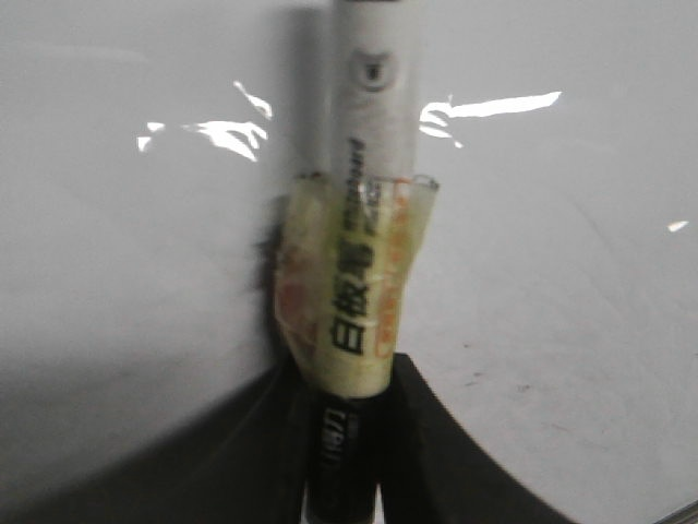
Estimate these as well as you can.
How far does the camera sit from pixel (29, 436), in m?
The camera is 0.103 m from pixel (29, 436).
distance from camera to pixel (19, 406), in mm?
It's about 101 mm away.
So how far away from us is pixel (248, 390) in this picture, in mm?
Its depth is about 117 mm.
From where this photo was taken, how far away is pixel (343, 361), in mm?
Depth: 88 mm.
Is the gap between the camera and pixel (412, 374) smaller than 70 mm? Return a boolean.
false
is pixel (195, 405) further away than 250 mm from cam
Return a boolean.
false
